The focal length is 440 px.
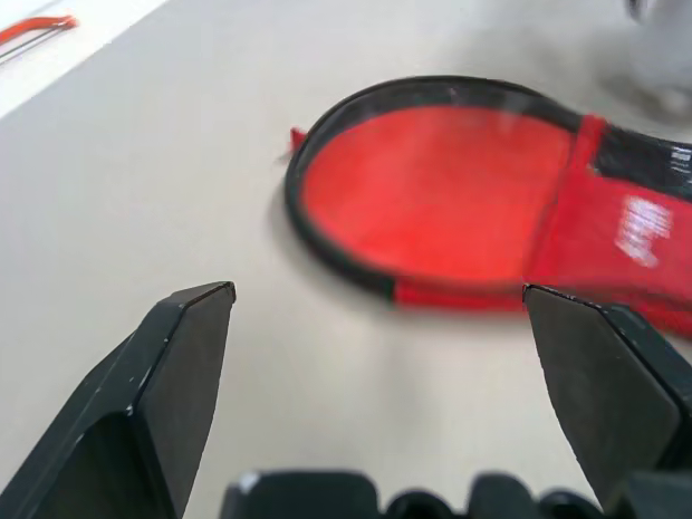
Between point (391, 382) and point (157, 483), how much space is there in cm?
11.8

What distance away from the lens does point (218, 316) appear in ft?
0.301

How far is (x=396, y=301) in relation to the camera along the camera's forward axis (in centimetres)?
19.9

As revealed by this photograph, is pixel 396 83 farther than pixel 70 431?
Yes

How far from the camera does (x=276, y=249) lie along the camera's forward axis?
8.95 inches

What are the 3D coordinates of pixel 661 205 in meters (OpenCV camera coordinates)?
(0.154, -0.026, 0.213)

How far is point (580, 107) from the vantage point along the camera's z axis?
0.890ft

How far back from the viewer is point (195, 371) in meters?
0.076

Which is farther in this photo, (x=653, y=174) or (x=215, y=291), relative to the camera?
(x=653, y=174)

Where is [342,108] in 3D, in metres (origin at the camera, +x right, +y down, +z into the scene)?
(-0.002, -0.098, 0.286)

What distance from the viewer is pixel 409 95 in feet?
0.960

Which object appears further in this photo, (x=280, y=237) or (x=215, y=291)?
(x=280, y=237)

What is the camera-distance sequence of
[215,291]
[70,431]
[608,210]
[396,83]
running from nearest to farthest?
[70,431], [215,291], [608,210], [396,83]

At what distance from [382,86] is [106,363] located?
0.276m

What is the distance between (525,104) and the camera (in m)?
0.274

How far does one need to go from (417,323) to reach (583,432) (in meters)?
0.112

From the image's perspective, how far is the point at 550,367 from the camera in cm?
9.2

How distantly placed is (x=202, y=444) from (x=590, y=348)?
71mm

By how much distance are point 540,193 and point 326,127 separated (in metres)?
0.133

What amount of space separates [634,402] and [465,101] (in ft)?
0.832

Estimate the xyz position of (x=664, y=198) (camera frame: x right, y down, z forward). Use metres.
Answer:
(0.157, -0.030, 0.215)

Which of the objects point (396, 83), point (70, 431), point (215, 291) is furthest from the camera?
point (396, 83)

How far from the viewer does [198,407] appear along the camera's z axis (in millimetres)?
77
